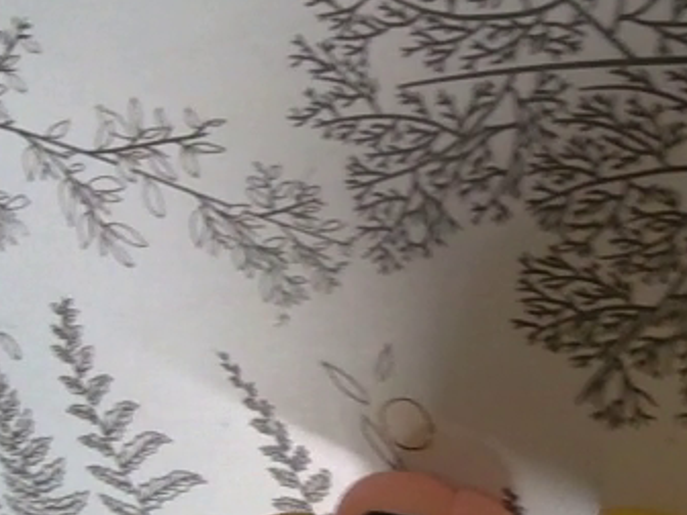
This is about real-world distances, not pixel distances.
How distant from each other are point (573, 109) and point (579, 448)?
40 mm

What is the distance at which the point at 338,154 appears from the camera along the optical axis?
0.322ft

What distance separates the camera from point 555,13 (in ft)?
0.268

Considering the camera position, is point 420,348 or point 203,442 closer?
point 420,348

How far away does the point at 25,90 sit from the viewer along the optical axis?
11.9 centimetres

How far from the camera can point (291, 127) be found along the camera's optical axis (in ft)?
0.329

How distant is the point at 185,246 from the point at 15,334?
38mm

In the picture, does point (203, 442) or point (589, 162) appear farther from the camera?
point (203, 442)

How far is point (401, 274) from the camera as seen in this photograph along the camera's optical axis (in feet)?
0.323

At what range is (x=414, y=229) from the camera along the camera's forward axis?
96 mm

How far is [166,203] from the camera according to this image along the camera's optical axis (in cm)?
11.2

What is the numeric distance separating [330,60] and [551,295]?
0.038 metres

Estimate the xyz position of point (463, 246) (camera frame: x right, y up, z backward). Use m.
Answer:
(0.014, 0.001, -0.094)

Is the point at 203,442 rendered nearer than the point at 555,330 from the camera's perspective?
No

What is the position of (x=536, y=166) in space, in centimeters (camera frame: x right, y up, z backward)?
(2.2, 1.0, -8.7)

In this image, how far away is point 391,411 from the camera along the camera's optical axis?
4.10 inches

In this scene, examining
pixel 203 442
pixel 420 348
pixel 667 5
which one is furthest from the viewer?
pixel 203 442

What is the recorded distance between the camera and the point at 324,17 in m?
0.094

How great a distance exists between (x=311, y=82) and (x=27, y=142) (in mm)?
48

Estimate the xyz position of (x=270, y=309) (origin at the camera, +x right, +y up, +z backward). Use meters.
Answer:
(-0.009, -0.007, -0.109)

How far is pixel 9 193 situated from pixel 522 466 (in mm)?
84

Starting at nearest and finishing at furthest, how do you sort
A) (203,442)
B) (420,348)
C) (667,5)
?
(667,5) < (420,348) < (203,442)

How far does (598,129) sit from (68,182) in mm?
75
